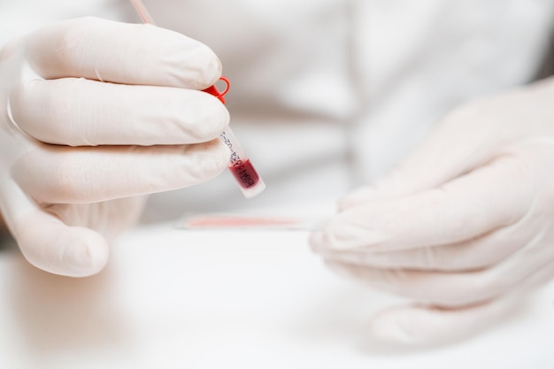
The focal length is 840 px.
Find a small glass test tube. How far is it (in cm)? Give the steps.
Pixel: (238, 154)
Edges: (214, 85), (253, 196)
Span in pixels = √((253 - 214)² + (196 - 85)²) = 118 px
True span ≈ 3.5 cm
Distance = focal length × true span / span in pixels = 840 × 3.5 / 118 = 24.9 cm
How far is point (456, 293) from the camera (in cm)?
28.4
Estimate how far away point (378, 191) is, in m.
0.299
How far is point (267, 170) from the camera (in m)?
0.351
